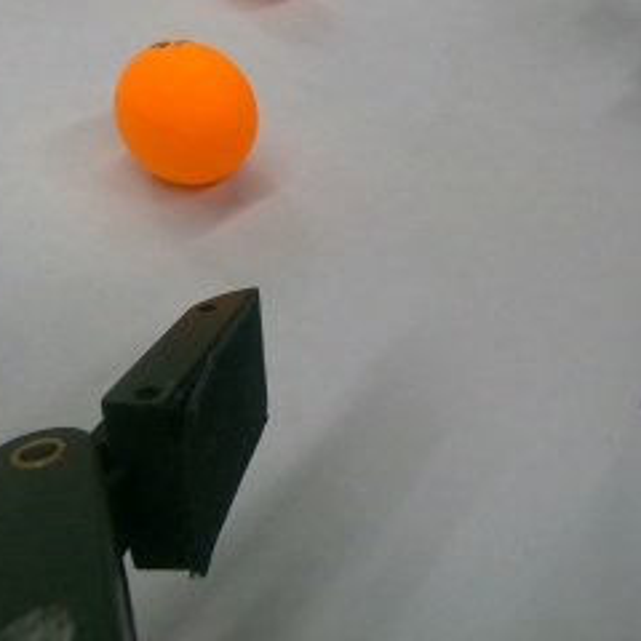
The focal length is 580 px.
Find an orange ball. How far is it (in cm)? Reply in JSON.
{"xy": [182, 92], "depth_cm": 15.4}
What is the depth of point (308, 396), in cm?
15.0
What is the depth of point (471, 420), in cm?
15.7
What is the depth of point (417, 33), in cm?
27.1
